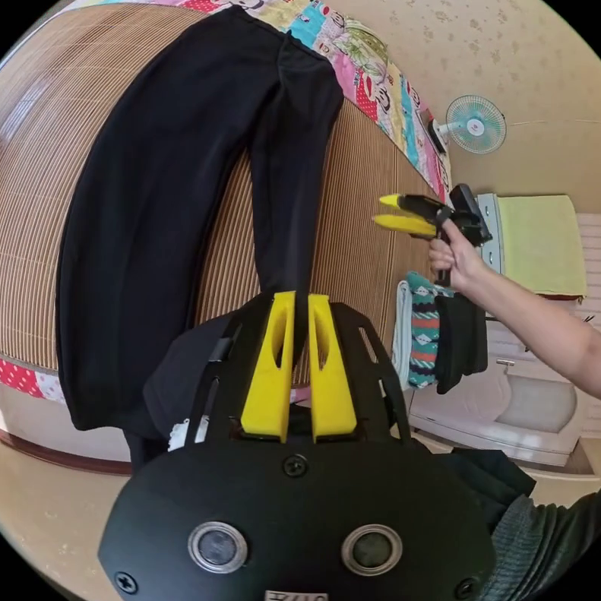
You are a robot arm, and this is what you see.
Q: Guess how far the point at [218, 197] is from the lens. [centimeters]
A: 28 centimeters
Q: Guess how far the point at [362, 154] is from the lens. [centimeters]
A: 50 centimeters
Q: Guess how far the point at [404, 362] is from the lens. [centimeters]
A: 59 centimeters
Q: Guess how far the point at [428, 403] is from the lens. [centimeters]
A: 211 centimeters
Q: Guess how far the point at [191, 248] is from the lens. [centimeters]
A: 26 centimeters
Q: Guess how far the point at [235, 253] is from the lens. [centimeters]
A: 32 centimeters
